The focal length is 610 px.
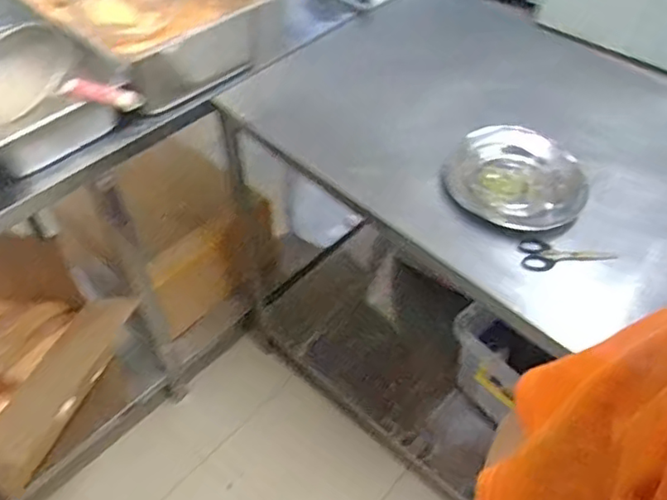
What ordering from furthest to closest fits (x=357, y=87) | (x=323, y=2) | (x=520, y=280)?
(x=357, y=87), (x=323, y=2), (x=520, y=280)

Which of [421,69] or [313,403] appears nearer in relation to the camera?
[421,69]

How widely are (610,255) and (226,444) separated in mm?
1046

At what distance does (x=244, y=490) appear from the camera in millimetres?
1504

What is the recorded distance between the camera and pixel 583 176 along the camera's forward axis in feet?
3.296

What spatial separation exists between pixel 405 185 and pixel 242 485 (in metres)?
0.942

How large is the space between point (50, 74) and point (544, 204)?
0.874 meters

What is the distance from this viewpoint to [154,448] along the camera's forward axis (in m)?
1.513

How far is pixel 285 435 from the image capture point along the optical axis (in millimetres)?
1574

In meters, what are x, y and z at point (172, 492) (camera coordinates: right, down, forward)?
(-0.389, 0.587, 1.476)

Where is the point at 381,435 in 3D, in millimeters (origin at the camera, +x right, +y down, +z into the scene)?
(117, 455, 1496)

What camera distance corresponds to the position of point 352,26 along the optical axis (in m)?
1.408

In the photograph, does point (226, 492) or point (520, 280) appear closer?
point (520, 280)

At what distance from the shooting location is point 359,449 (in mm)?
1539

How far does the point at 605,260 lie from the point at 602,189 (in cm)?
13.0

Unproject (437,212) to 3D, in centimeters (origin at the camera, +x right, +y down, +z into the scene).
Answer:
(16.0, -5.8, 93.9)

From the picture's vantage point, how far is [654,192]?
1.022 m

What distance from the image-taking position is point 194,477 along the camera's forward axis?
1.507 metres

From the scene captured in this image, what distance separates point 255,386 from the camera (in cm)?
161.7

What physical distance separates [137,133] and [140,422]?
77.1cm

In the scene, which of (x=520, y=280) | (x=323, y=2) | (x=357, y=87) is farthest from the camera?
(x=357, y=87)

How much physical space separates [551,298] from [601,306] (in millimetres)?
75
